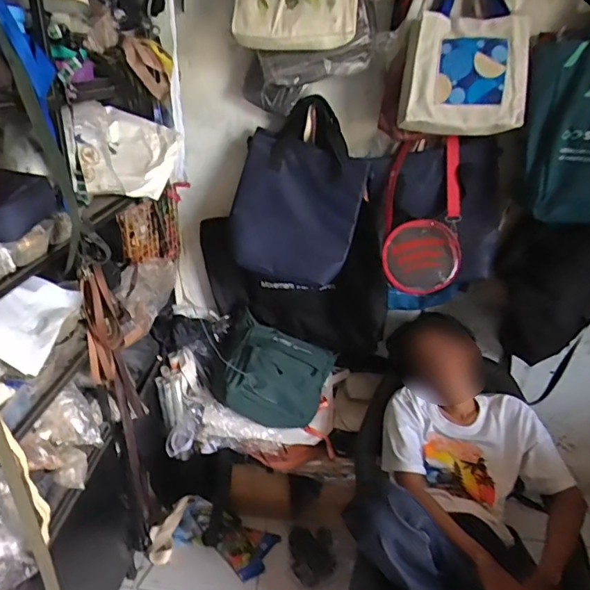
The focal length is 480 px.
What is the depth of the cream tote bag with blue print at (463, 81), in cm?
115.6
